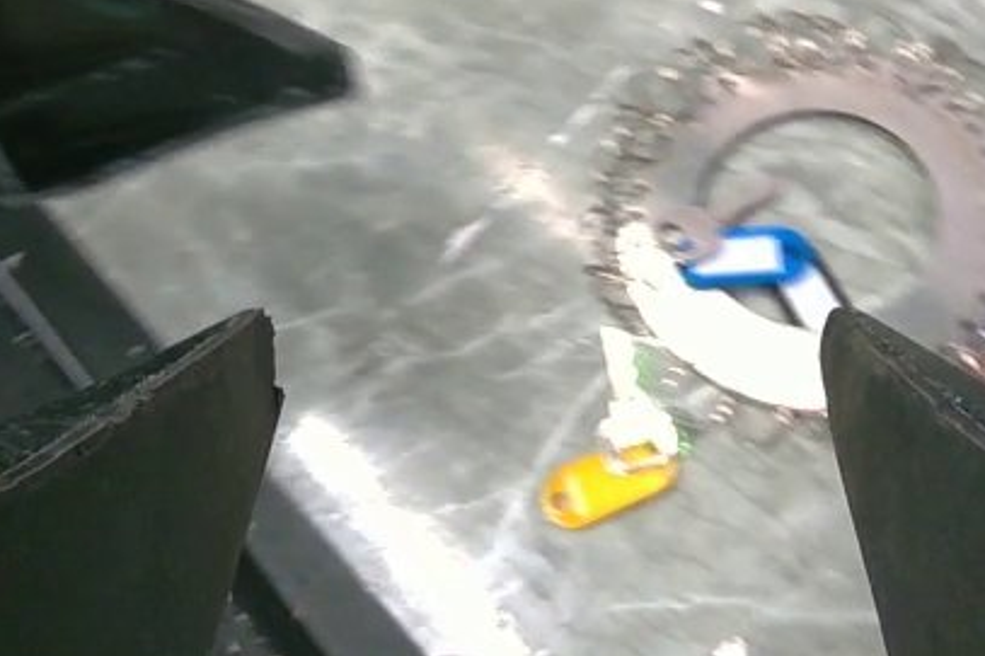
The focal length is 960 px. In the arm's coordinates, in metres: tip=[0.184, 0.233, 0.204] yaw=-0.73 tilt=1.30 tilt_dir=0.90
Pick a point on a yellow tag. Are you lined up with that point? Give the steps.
Yellow tag: at (586, 492)
Spot straight below the gripper: (703, 499)
Offset right in the image ≈ -0.040 m
Offset up in the image ≈ 0.003 m
Image right, in the arm's axes = (cos(yaw), sin(yaw)) = (cos(-0.73), sin(-0.73)) = (0.745, -0.667)
Image up, in the arm's axes = (-sin(yaw), cos(yaw)) = (0.667, 0.745)
Move = offset right × image right + offset up × image up = -0.040 × (0.745, -0.667) + 0.003 × (0.667, 0.745) = (-0.028, 0.029) m
Goal = tip + move = (0.184, 0.233) + (-0.028, 0.029) = (0.156, 0.262) m
Length of the move = √((-0.028)² + 0.029²) = 0.040 m
Lined up (within 0.02 m)? 0.040 ≥ 0.02, so no
